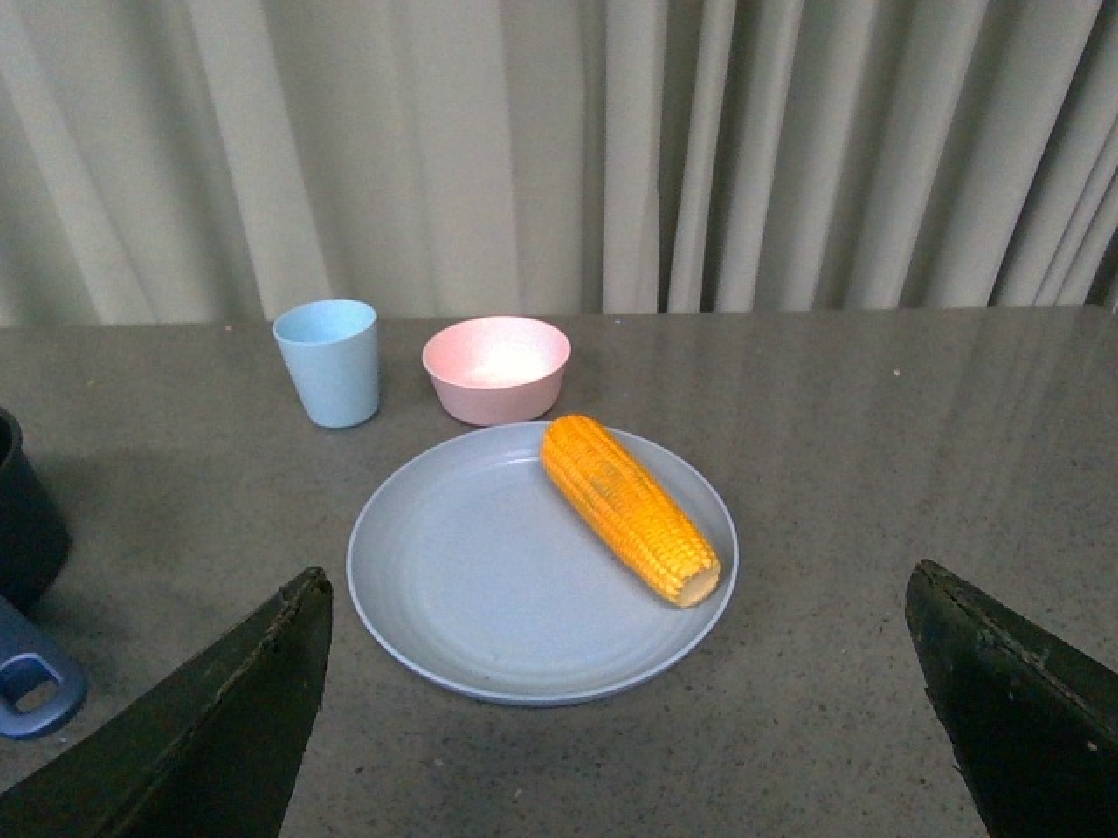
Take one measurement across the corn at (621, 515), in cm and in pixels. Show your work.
Actual size ≈ 4.8 cm
Endpoints: (599, 536), (658, 482)
Apparent size = √((658 − 599)² + (536 − 482)²) = 80 px
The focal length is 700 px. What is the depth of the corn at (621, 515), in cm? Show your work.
Depth = focal length × actual size ÷ apparent size = 700 × 4.8 ÷ 80 = 42.0 cm
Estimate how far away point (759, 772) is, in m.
0.318
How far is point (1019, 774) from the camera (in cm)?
7.9
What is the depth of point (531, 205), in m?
0.677
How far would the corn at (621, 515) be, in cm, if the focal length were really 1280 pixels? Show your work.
Depth = focal length × actual size ÷ apparent size = 1280 × 4.8 ÷ 80 = 76.8 cm
